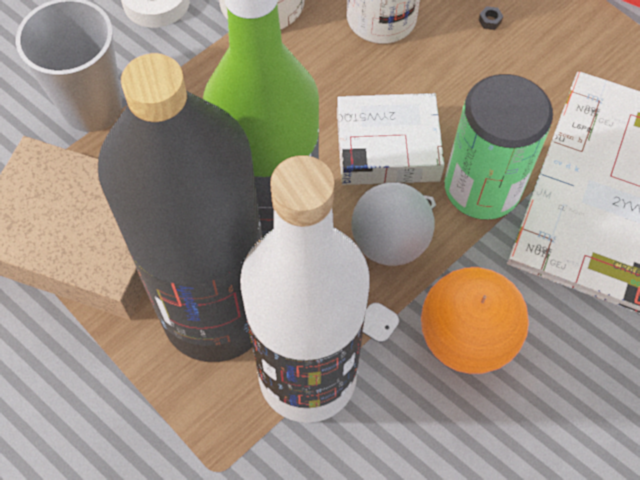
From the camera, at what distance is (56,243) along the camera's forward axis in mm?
698

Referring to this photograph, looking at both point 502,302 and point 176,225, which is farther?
point 502,302

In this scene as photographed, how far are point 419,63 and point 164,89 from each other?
435 millimetres

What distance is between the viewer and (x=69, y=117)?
2.533ft

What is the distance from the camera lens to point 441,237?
0.75 metres

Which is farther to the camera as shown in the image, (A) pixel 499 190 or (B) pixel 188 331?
(A) pixel 499 190

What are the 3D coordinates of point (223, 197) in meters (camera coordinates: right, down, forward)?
(-0.053, -0.023, 0.492)

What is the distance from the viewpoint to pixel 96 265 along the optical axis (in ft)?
2.26

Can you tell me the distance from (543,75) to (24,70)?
0.48 metres

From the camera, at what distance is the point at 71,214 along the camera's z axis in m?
0.71

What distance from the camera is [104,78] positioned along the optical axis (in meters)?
0.73

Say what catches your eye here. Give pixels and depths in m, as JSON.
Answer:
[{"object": "key", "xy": [379, 322], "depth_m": 0.711}]

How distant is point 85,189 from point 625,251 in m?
0.44

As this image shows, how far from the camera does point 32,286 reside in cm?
72.6

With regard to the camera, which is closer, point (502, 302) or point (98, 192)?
point (502, 302)

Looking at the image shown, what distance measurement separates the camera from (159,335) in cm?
70.9

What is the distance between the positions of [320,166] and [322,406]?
266 mm

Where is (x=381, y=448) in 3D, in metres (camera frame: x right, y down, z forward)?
(0.046, 0.157, 0.671)
